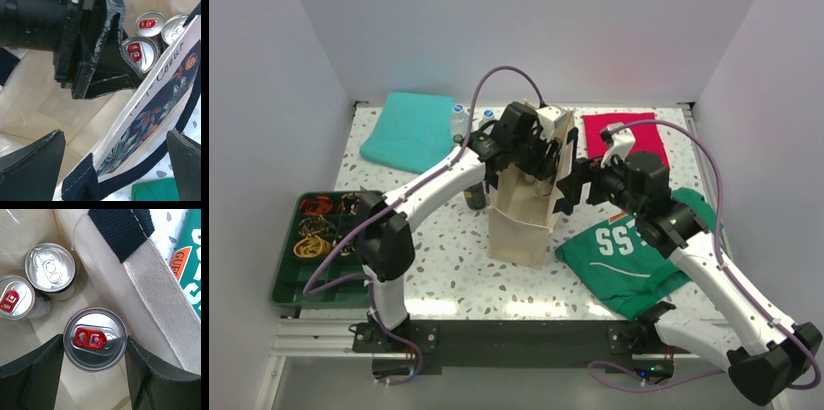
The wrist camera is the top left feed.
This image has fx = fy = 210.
Input: how much do we shift the wrist sideways to center the fingers on the can at (140, 51)
Output: Right: 2.8 cm.
Input: What's the horizontal offset of the navy strap handle at (154, 159) from the tool tip in this view?
Output: Right: 4.9 cm.
Input: how far forward must the claw go to be level with the can at (140, 51)
Output: 11.9 cm.
